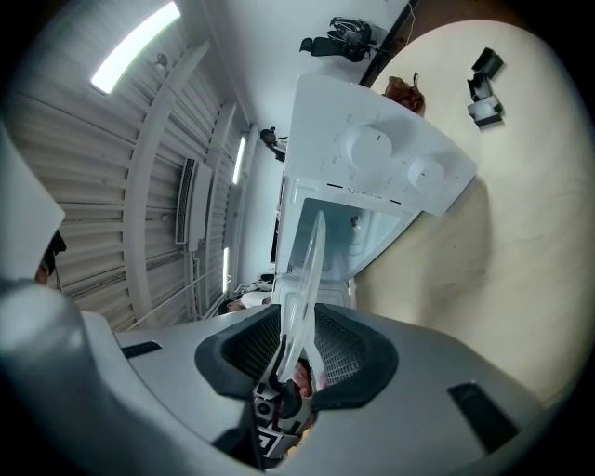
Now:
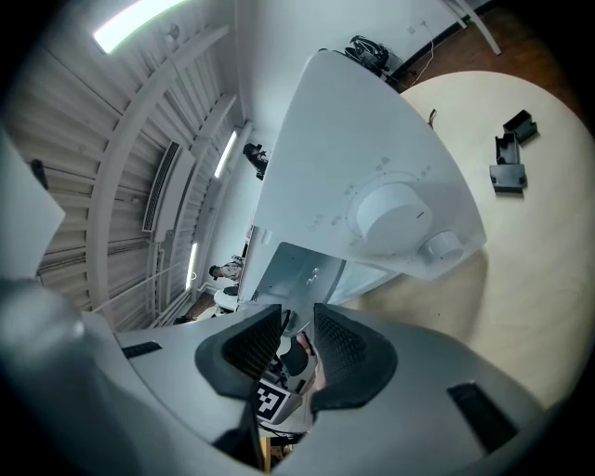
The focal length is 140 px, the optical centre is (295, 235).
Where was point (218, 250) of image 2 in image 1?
[248, 252]
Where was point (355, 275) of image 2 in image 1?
[376, 232]
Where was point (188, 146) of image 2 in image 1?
[202, 160]
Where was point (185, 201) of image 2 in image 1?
[210, 210]
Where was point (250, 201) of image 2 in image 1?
[271, 200]
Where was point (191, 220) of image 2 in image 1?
[219, 228]
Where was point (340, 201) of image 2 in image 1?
[333, 145]
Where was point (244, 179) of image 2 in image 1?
[262, 181]
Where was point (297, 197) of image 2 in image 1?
[308, 148]
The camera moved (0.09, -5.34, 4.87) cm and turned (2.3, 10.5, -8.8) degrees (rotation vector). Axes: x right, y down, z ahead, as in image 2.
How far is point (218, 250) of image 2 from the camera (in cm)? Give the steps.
In image 1: (248, 252)
Lens distortion: too large to triangulate
Estimated depth ≈ 395.2 cm
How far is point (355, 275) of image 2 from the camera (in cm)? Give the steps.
In image 1: (376, 232)
Lens distortion: too large to triangulate
Estimated depth ≈ 26.4 cm
